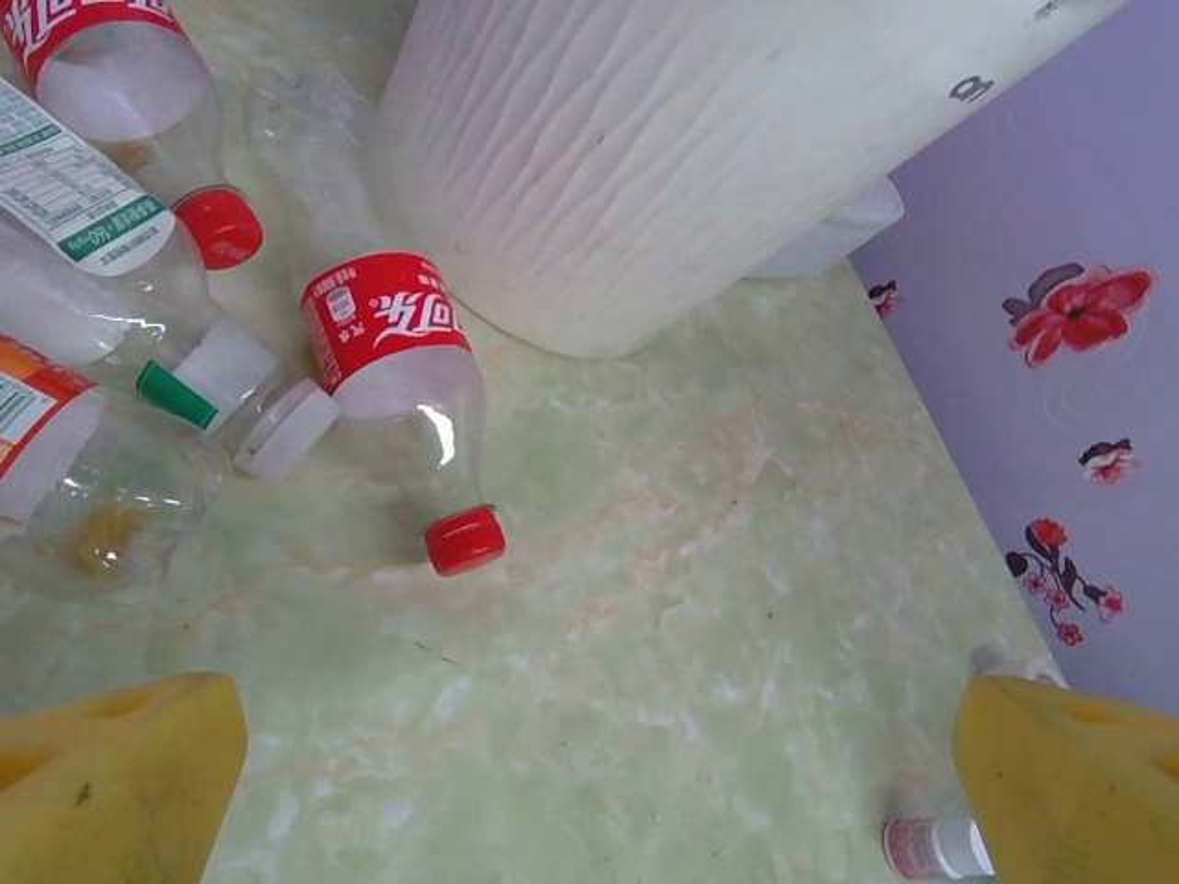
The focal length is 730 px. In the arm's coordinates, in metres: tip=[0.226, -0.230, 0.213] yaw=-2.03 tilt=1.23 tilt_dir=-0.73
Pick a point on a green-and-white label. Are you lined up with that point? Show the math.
Green-and-white label: pixel (63, 188)
Spot straight below the gripper: (228, 830)
Offset right in the picture ≈ -0.115 m
Offset up in the picture ≈ 0.165 m
Picture right, in the arm's axes = (cos(yaw), sin(yaw)) = (cos(-2.03), sin(-2.03)) = (-0.443, -0.896)
Picture up, in the arm's axes = (-sin(yaw), cos(yaw)) = (0.896, -0.443)
Move = offset right × picture right + offset up × picture up = -0.115 × (-0.443, -0.896) + 0.165 × (0.896, -0.443) = (0.199, 0.030) m
Target = tip + move = (0.226, -0.230) + (0.199, 0.030) = (0.425, -0.200) m
Distance to move = √(0.199² + 0.030²) = 0.201 m
Lined up (within 0.02 m)? 0.201 ≥ 0.02, so no
